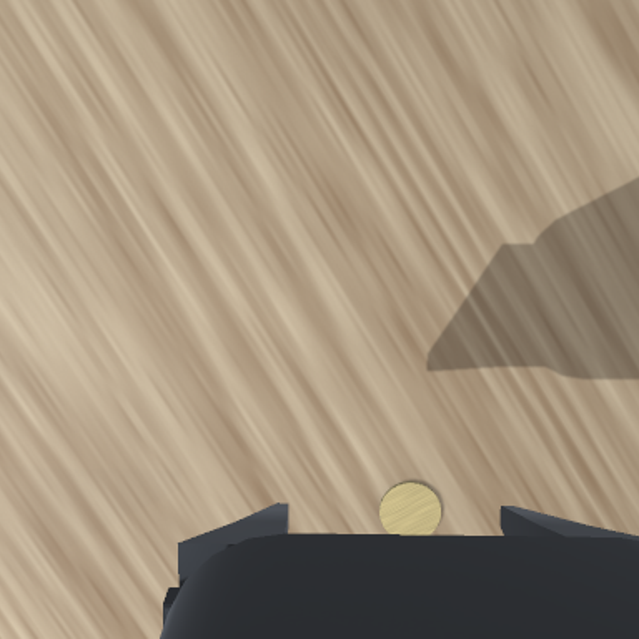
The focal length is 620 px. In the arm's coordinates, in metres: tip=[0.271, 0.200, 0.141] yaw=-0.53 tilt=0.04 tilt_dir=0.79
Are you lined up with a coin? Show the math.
Coin: pixel (410, 510)
Spot straight below the gripper: (364, 434)
Error right in the image ≈ 0.017 m
Error up in the image ≈ -0.028 m
Image right, in the arm's axes = (cos(yaw), sin(yaw)) = (cos(-0.53), sin(-0.53)) = (0.863, -0.506)
Image up, in the arm's axes = (-sin(yaw), cos(yaw)) = (0.506, 0.863)
Move = error right · image right + error up · image up = 0.017 · (0.863, -0.506) + (-0.028) · (0.506, 0.863) = (0.001, -0.033) m
New position = tip + move = (0.271, 0.200) + (0.001, -0.033) = (0.272, 0.167) m
Length of the move = √(0.001² + (-0.033)²) = 0.033 m
Lined up (within 0.02 m)? 0.033 ≥ 0.02, so no
